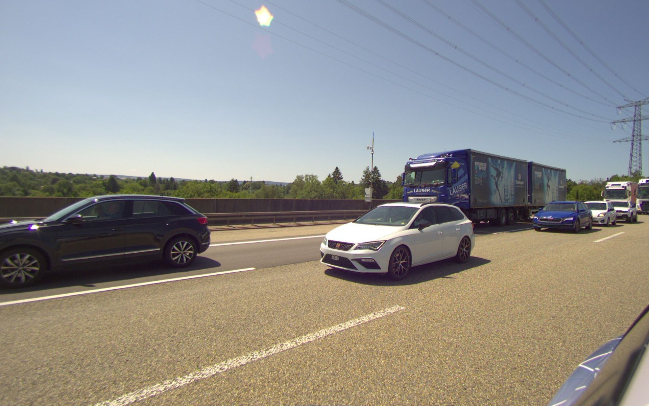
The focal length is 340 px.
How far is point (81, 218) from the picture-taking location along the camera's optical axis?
239 inches

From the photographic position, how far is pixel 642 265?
756 centimetres

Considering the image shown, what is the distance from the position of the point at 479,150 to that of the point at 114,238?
16446 millimetres

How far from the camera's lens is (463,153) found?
16.4m

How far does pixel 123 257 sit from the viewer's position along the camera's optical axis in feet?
21.2

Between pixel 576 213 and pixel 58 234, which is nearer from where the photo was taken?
pixel 58 234

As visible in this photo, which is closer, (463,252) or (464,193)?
(463,252)

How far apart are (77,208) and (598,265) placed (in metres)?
11.0

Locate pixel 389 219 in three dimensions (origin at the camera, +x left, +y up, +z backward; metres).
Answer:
(-1.67, -0.48, -8.13)

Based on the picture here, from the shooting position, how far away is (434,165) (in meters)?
15.8

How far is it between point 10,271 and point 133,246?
1802 millimetres

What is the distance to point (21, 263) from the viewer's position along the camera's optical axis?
559cm

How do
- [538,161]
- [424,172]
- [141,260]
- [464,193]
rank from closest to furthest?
[141,260] < [464,193] < [424,172] < [538,161]

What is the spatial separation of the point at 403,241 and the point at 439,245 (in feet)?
4.35

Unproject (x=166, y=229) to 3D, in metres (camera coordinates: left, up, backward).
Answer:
(3.22, -0.60, -7.03)

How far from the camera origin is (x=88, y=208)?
6476mm

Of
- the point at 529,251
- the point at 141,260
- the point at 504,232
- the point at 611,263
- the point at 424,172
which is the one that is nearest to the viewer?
the point at 141,260

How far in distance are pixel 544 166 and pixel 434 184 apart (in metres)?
12.9

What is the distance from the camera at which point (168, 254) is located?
709cm

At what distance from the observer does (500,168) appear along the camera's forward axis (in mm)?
18744

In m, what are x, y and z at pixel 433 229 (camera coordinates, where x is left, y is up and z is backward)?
(-2.38, -0.61, -7.03)

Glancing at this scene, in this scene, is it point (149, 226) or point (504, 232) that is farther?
point (504, 232)

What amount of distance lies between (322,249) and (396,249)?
4.93 ft
